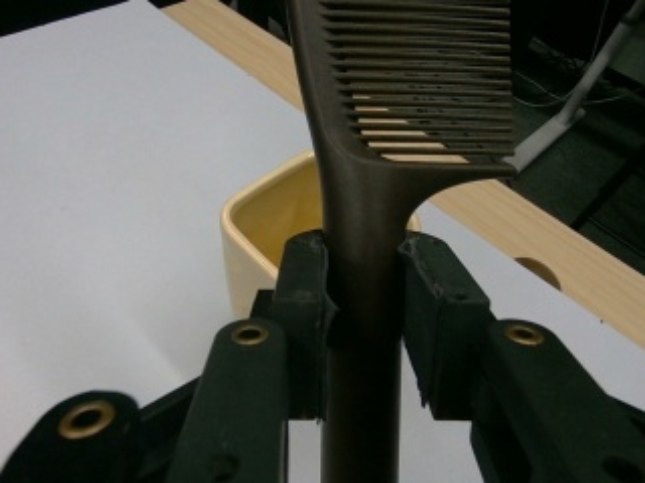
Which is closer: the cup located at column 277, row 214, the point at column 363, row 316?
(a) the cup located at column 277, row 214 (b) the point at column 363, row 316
b
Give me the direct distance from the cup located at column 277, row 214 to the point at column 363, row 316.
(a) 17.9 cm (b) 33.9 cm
a
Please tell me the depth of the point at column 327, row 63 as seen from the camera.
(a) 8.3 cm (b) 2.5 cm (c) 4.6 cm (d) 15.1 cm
a
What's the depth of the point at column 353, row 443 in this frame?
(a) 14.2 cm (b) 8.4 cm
b
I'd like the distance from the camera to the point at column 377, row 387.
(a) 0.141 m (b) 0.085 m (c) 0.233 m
b
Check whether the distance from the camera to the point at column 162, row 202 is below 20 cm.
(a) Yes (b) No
b
